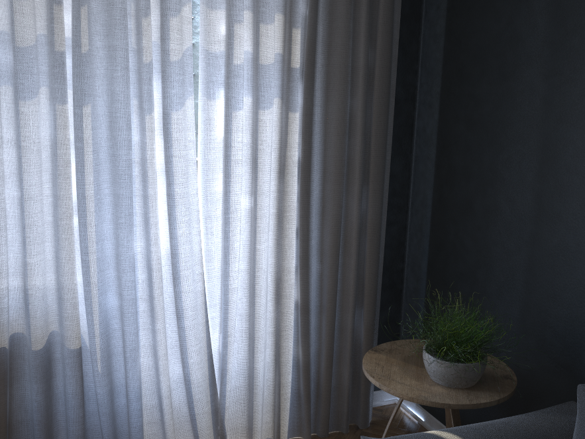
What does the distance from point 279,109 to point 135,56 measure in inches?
25.0

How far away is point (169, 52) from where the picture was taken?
2293 mm

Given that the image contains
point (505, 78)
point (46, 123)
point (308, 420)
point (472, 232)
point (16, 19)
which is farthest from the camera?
point (308, 420)

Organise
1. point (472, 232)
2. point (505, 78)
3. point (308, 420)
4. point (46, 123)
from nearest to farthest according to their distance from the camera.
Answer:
point (46, 123) < point (505, 78) < point (472, 232) < point (308, 420)

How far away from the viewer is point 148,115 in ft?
7.51

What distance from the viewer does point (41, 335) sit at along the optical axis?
231 cm

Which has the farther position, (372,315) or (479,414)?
(372,315)

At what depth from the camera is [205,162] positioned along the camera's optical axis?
2472 millimetres

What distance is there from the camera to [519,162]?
2.37 m

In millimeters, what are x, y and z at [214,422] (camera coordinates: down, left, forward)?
(914, 348, 2656)

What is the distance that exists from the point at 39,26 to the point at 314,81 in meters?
1.10

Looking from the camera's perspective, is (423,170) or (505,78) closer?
(505,78)

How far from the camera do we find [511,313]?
2.45m

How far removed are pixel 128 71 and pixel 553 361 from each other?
6.48 feet

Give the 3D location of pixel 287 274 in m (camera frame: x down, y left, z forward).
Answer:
(0.25, 0.02, 2.67)

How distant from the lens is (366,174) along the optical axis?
279 centimetres

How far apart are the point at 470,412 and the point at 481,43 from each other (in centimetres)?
168

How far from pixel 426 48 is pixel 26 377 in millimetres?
2347

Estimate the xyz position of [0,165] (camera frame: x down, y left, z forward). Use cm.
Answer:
(-20, 106, 215)

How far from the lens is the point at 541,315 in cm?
230

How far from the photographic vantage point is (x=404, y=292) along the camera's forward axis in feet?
10.5

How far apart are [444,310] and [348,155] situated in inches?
35.4
